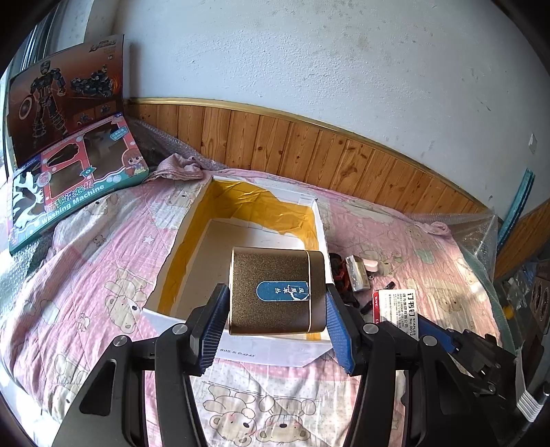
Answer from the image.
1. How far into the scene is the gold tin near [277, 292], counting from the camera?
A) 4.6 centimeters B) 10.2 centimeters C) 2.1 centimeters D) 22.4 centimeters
B
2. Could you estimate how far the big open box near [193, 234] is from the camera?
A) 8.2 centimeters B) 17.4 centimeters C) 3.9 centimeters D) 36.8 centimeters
D
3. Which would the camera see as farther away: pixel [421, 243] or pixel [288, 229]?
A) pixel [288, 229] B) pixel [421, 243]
B
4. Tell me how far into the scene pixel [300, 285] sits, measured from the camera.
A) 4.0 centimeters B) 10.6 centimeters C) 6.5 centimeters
B
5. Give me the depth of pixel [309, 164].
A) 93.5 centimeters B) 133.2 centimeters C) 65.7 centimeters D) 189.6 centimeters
C
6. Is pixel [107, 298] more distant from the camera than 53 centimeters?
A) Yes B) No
B
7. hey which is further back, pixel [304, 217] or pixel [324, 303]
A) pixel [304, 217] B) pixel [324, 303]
A
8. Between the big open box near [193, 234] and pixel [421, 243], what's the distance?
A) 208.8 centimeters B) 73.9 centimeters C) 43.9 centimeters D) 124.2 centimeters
B
